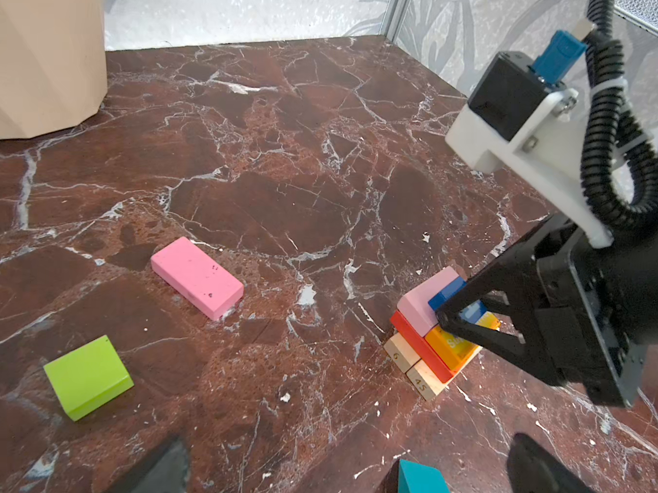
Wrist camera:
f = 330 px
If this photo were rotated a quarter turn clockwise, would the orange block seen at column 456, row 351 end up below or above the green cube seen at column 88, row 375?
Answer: below
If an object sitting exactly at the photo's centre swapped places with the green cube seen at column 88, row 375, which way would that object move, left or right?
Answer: left
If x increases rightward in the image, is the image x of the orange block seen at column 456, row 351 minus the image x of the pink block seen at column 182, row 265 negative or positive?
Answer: positive
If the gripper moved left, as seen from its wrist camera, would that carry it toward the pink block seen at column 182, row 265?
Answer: yes
